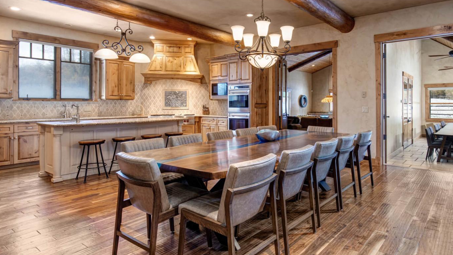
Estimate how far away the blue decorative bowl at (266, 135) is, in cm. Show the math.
Opposite edges: (256, 134), (279, 134)
True size ≈ 29.8 cm
Apparent size = 279 − 256 = 23 px
Focal length ≈ 270 px
Depth = focal length × true size ÷ apparent size = 270 × 29.8 ÷ 23 = 349.8 cm
